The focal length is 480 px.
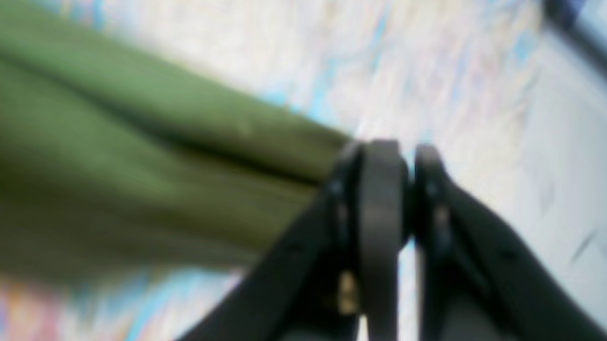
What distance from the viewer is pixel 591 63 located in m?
0.484

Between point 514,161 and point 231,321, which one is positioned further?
point 514,161

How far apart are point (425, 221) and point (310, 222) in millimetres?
23

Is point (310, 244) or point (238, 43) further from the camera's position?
point (238, 43)

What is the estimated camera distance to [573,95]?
459 millimetres

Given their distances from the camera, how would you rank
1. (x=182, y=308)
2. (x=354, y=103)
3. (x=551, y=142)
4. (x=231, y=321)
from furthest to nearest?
1. (x=551, y=142)
2. (x=354, y=103)
3. (x=182, y=308)
4. (x=231, y=321)

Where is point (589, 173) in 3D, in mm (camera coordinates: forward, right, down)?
(450, 292, 1)

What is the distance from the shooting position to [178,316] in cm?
27.6

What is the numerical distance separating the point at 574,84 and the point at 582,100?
1.8 centimetres

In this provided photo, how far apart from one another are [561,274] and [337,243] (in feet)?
1.311

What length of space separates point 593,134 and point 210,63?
390 millimetres

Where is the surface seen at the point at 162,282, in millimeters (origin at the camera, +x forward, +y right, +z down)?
(277, -74, 62)

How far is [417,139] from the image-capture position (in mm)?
365

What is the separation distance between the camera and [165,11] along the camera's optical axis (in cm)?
30.5

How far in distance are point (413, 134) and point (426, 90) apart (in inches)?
1.58

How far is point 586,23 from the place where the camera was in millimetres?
486

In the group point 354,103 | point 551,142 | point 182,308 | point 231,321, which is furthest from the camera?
point 551,142

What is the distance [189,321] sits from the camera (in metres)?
0.278

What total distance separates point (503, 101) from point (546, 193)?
9.6cm

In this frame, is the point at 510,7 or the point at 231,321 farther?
the point at 510,7

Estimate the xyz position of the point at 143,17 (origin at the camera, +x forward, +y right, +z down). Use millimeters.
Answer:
(300, -87, -85)

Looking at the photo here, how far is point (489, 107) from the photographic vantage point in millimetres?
404

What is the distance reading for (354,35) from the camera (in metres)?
0.357
